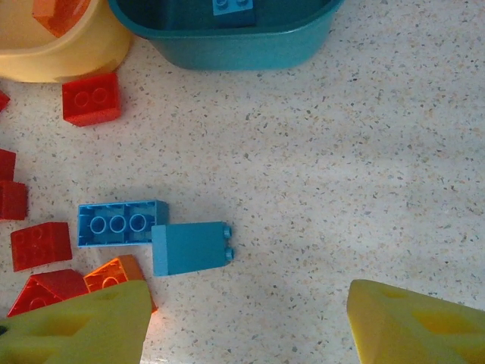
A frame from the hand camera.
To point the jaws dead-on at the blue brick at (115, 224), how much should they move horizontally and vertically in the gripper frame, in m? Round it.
To line the gripper up with the blue brick at (115, 224) in its own frame, it should move 0.10 meters left and 0.05 meters down.
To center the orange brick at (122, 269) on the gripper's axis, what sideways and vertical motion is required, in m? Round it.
The gripper should go 0.09 meters left and 0.08 meters down.
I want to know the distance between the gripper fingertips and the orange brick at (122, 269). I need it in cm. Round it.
Around 15 centimeters, I'd say.
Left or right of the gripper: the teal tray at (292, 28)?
Looks like right.
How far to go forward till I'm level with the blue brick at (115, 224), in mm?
That'd be 117 millimeters.
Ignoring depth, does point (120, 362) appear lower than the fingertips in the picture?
Yes.
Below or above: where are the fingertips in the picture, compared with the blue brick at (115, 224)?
In the picture, the fingertips are below the blue brick at (115, 224).
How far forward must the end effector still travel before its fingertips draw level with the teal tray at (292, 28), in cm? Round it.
13 centimeters in the pointing direction.
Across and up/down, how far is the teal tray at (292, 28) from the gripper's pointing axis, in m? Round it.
In gripper coordinates, pointing the fingers straight at the teal tray at (292, 28) calls for a shift of 0.03 meters right and 0.08 meters up.
